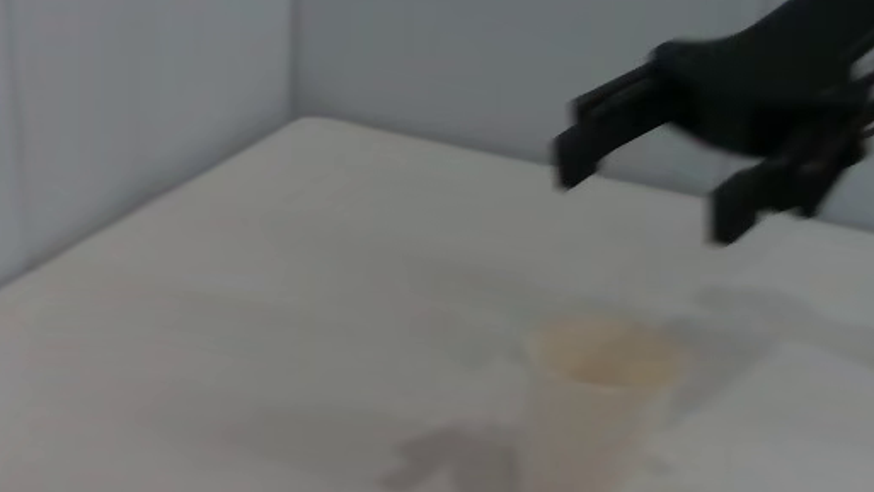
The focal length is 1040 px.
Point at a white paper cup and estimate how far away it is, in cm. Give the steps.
Pixel: (605, 354)
Endpoints: (524, 419), (652, 428)
Span in pixels = √((652 - 524)² + (428 - 419)²) = 128 px
Physical span ≈ 5.5 cm
Depth = focal length × physical span / span in pixels = 1040 × 5.5 / 128 = 44.7 cm
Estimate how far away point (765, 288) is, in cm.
74.8
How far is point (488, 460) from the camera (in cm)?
51.6
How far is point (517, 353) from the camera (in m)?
0.615
